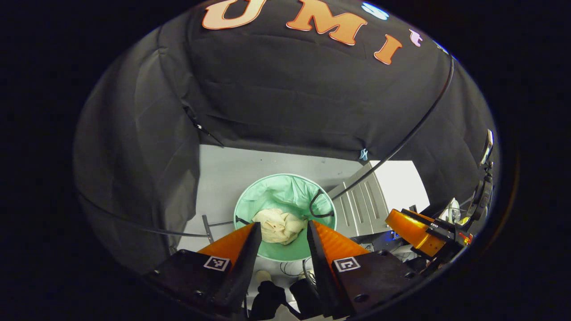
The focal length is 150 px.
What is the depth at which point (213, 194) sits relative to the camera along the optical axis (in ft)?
3.234

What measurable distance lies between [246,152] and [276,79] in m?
0.774

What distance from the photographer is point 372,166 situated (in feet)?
1.926

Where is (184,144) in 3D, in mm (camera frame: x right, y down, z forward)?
(-682, -135, 793)

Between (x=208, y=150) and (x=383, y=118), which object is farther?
(x=208, y=150)

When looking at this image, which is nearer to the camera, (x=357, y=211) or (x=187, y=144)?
(x=357, y=211)

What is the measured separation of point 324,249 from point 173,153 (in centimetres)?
94.6

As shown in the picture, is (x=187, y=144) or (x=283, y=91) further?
(x=187, y=144)

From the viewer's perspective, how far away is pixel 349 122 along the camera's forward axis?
0.868 meters

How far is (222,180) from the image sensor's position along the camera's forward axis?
1064 mm

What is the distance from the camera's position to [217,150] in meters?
1.173

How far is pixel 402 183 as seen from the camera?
0.570m

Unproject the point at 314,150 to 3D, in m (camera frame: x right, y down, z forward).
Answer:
(0.256, -0.109, 1.191)

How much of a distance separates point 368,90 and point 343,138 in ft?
1.638

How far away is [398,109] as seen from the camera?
0.669m

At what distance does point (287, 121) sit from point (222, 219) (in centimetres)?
89.7

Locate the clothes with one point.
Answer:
[279,226]

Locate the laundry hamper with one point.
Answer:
(285,196)

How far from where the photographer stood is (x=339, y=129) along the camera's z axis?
94.2 centimetres
